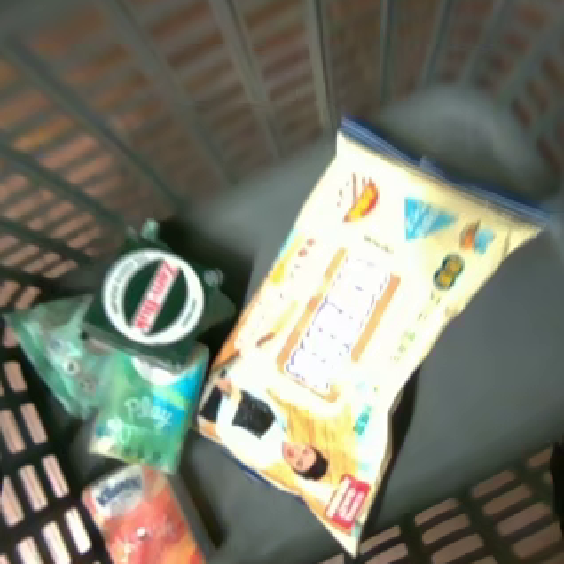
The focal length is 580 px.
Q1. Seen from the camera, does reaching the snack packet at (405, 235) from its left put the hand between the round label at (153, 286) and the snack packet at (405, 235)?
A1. yes

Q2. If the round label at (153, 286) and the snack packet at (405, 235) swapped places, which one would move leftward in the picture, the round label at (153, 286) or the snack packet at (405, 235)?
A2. the snack packet

